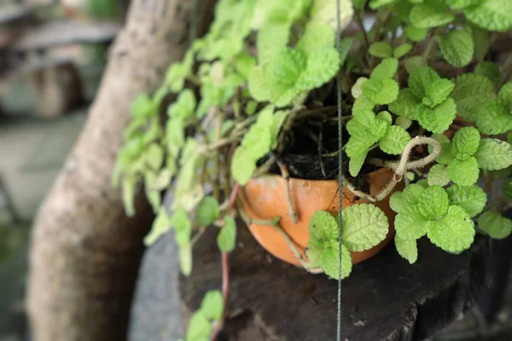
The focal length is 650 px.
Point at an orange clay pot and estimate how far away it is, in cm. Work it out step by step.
Pixel: (305, 205)
Endpoints: (246, 212), (403, 187)
Size in the image = √((403 − 246)² + (212 − 187)²) = 159 px
Actual size ≈ 15.1 cm
Distance from the camera = focal length × actual size ÷ size in the image = 650 × 15.1 ÷ 159 = 61.7 cm
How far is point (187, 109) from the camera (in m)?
0.723
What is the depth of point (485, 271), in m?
0.655
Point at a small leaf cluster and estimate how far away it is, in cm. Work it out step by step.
Pixel: (436, 216)
Endpoints: (395, 227), (484, 205)
Size in the image = √((484 − 395)² + (227 − 205)²) = 92 px
Actual size ≈ 7.2 cm
Distance from the camera = focal length × actual size ÷ size in the image = 650 × 7.2 ÷ 92 = 50.9 cm
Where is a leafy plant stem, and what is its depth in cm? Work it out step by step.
Pixel: (288, 191)
Endpoints: (278, 159), (294, 222)
Size in the image = √((294 − 278)² + (222 − 159)²) = 65 px
Actual size ≈ 5.9 cm
Distance from the camera = focal length × actual size ÷ size in the image = 650 × 5.9 ÷ 65 = 59.0 cm
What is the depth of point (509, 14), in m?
0.495
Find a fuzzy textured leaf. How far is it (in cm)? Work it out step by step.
Pixel: (363, 227)
Endpoints: (348, 248), (377, 207)
Size in the image = √((377 − 348)² + (248 − 207)²) = 50 px
Actual size ≈ 4.1 cm
Distance from the camera = focal length × actual size ÷ size in the image = 650 × 4.1 ÷ 50 = 53.3 cm
